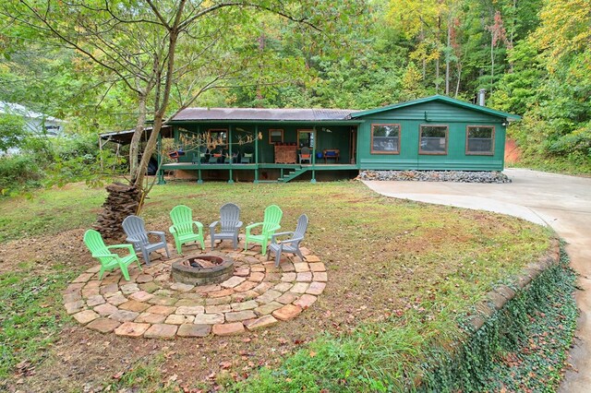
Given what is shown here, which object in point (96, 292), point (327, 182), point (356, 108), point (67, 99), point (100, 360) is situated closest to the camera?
point (100, 360)

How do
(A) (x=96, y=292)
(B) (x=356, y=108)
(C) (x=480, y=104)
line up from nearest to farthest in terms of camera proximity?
(A) (x=96, y=292) < (C) (x=480, y=104) < (B) (x=356, y=108)

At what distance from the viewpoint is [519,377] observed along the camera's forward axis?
9.32 feet

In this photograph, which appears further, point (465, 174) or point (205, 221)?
point (465, 174)

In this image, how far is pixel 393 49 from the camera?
27062 mm

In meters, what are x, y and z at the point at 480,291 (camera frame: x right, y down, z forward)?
(1.89, 0.98, 3.36)

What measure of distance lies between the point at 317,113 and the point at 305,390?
13027 mm

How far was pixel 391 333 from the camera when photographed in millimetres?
2574

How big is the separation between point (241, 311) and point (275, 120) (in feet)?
33.8

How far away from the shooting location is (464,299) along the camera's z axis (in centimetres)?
320

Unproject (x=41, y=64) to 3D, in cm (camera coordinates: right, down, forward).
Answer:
(-905, -471, 1170)

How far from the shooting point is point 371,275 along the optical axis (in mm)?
3869

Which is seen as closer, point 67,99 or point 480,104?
point 67,99

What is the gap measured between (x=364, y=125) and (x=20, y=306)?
12.2 m

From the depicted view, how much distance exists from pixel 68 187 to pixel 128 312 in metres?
12.0

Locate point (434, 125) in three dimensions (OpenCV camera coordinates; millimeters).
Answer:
(5666, -2880, 13414)

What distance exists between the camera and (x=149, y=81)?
19.4ft

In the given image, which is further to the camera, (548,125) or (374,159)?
(548,125)

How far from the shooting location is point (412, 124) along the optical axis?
13.4m

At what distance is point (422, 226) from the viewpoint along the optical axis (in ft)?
19.2

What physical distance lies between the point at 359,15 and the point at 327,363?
372 cm

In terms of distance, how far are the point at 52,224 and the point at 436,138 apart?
13.0 m

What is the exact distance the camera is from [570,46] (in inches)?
565
